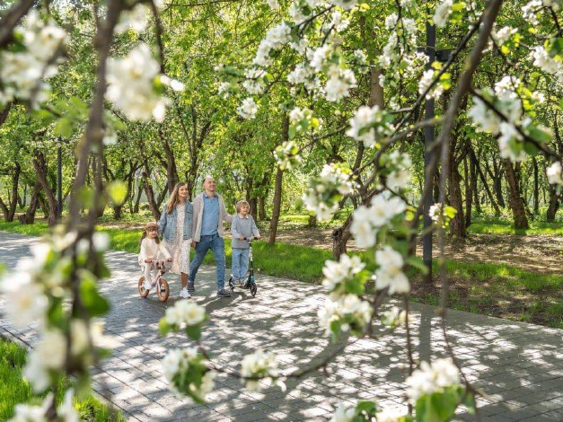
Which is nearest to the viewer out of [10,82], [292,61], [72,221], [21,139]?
[72,221]

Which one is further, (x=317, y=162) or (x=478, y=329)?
(x=317, y=162)

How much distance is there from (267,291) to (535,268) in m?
6.24

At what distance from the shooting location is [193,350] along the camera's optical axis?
2396mm

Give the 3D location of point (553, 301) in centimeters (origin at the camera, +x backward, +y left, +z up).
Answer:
(-1052, -431, -143)

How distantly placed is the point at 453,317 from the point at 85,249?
8932mm

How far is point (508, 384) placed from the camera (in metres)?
6.41

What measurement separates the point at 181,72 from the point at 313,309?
272 inches

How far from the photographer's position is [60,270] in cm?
117

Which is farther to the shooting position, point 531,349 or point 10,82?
point 531,349

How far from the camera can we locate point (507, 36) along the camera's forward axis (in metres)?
3.56

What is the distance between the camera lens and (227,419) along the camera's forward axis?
544 centimetres

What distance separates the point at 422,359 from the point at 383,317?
4552mm

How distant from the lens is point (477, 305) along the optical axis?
408 inches

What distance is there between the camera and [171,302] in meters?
11.1

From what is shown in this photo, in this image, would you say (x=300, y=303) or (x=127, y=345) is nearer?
(x=127, y=345)

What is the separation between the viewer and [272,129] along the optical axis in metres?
18.7

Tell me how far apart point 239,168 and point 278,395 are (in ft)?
60.3

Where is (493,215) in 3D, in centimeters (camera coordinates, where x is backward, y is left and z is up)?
(-3554, -1134, -22)

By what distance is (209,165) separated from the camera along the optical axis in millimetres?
23446

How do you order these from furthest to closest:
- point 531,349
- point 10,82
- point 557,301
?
point 557,301, point 531,349, point 10,82

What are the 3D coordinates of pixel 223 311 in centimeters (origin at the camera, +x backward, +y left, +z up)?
(-1010, 89, -153)

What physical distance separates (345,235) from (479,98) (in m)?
10.2
